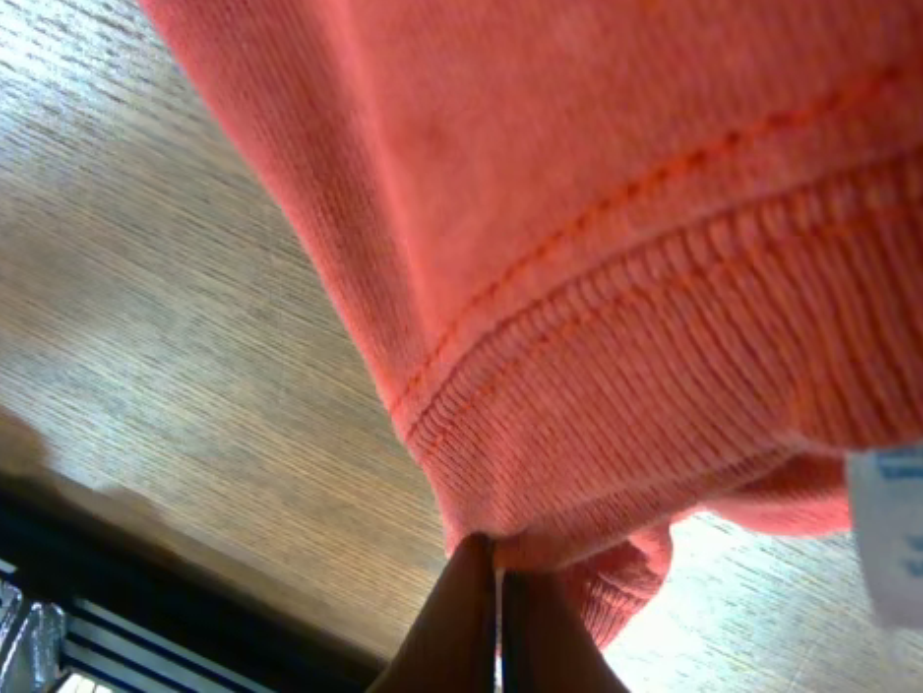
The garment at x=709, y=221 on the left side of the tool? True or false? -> false
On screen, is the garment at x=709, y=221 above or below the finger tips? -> above
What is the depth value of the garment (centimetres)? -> 7.6 centimetres
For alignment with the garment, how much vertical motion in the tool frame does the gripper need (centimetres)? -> up 5.2 centimetres
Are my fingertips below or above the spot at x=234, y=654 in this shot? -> above
